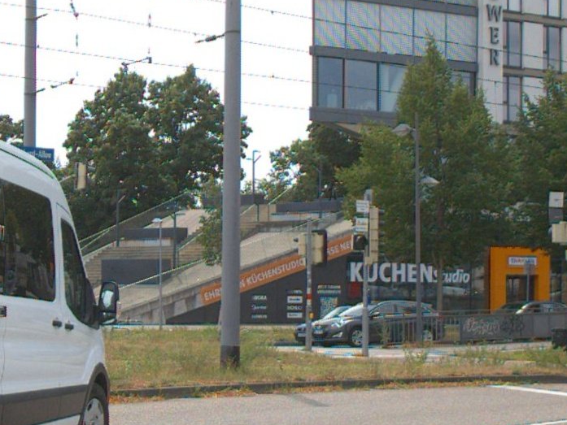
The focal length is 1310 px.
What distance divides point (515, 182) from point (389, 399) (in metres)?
37.4

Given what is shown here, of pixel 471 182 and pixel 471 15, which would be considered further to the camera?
pixel 471 15

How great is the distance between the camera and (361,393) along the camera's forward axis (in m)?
19.2

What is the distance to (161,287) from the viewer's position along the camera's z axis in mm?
54021

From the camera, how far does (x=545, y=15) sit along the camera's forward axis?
7582 cm

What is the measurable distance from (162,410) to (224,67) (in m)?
8.17

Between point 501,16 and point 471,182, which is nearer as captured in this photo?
point 471,182

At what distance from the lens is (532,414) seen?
1716cm

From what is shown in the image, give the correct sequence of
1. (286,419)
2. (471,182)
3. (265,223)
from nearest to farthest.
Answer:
1. (286,419)
2. (471,182)
3. (265,223)

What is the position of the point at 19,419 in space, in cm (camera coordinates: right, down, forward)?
(-178, 134, 875)

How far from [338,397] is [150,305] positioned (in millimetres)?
44334

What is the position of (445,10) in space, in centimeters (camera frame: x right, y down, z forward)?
(860, -1030, 7212)

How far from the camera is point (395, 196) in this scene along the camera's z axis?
5159cm

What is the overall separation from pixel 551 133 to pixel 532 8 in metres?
19.6

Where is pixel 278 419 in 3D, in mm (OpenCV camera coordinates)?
(-62, 2320, 15431)

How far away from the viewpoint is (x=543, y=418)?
54.5 feet

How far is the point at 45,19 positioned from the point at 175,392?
45.5 ft

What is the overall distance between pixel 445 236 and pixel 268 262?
45.5ft

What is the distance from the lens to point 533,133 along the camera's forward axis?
60.2m

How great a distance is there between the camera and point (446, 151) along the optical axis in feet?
171

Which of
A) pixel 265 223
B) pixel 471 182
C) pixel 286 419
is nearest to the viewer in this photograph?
pixel 286 419

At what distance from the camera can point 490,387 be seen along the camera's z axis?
2123 cm
